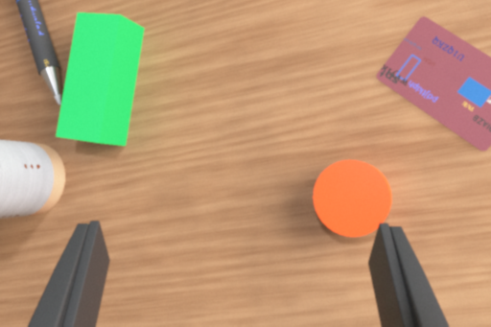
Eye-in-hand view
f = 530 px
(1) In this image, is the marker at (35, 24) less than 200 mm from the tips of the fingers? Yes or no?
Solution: no
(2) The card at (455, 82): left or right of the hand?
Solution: right
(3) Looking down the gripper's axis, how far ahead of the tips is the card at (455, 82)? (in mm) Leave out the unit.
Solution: 199
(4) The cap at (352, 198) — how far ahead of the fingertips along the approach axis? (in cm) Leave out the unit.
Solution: 13.8
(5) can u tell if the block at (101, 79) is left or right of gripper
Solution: left
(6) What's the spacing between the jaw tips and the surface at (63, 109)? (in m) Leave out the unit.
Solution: 0.301
